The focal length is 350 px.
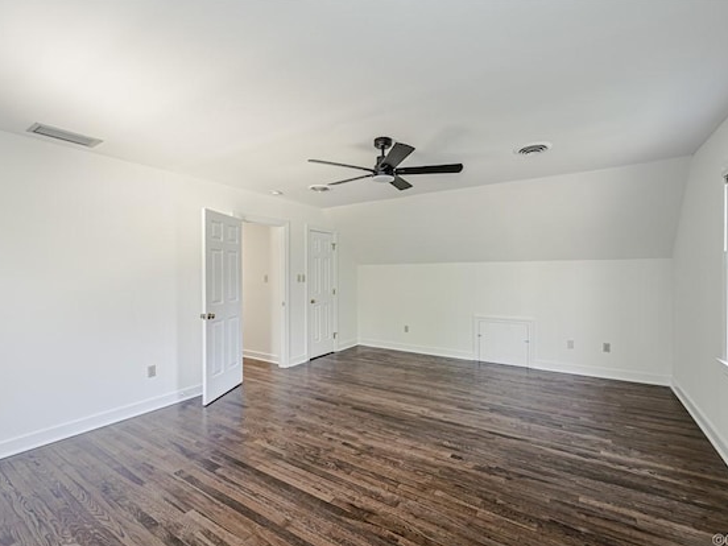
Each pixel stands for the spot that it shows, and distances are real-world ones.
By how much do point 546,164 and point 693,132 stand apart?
109 centimetres

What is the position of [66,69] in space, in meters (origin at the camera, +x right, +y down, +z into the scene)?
(-1.60, -1.10, 1.96)

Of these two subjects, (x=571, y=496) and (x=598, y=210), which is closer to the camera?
(x=571, y=496)

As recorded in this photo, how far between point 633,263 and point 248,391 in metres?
5.01

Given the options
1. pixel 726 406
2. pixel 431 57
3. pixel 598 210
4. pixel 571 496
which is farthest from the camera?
pixel 598 210

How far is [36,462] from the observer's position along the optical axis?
271cm

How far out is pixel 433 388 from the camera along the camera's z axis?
423 cm

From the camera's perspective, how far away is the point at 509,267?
5.25 m

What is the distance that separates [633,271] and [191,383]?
18.1 ft

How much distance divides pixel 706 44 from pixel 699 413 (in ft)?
10.0

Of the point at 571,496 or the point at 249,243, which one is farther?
the point at 249,243

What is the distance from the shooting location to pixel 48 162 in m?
3.04

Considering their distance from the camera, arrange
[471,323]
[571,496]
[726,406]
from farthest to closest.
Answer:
1. [471,323]
2. [726,406]
3. [571,496]

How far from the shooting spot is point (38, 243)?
2983mm

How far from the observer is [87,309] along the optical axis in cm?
326

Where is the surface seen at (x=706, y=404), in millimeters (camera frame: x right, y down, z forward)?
(2927, 1121, 2929)

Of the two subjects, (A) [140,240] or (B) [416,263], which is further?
(B) [416,263]

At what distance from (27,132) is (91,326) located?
165 cm

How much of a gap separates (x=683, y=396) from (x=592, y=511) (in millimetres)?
2578

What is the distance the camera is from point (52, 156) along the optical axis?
3.06 meters

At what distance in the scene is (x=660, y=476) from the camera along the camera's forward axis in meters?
2.31

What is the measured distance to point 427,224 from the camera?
5.18 meters

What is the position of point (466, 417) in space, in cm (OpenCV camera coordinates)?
(99, 139, 336)
